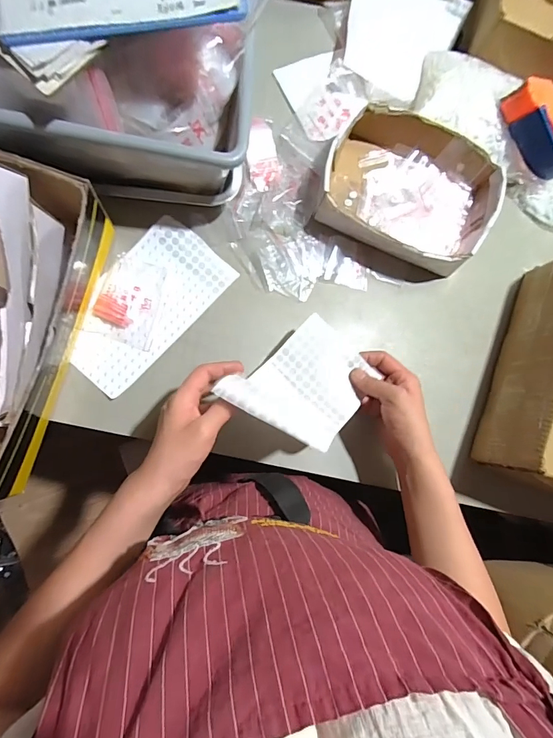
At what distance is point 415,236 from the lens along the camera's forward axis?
0.55m

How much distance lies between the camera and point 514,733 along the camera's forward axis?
166mm

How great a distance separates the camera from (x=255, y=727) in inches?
6.38

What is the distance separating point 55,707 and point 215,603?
0.09 metres

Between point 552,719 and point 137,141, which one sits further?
point 137,141

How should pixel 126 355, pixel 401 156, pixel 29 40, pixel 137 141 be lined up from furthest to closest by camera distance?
pixel 401 156, pixel 126 355, pixel 137 141, pixel 29 40

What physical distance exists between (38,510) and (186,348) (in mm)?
641

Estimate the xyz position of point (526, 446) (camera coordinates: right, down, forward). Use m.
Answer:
(0.292, 0.091, 0.442)

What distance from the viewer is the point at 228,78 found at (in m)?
0.43

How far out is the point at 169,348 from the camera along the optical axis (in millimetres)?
505

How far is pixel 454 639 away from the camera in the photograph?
0.640ft

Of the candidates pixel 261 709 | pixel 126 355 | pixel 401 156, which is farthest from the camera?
pixel 401 156

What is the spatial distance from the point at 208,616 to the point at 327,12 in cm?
80.2

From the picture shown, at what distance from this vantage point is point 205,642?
202mm

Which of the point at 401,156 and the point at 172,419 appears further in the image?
the point at 401,156

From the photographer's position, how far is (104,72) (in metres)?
0.37

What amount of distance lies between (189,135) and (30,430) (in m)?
0.37

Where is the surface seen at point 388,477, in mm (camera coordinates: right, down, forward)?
(148, 144, 502)

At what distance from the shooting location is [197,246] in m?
0.52

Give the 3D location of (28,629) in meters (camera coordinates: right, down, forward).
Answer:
(-0.204, 0.215, 0.314)

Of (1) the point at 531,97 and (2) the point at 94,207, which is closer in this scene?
(2) the point at 94,207

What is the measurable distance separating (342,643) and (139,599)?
0.13 metres

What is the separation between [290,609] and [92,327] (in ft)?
1.36
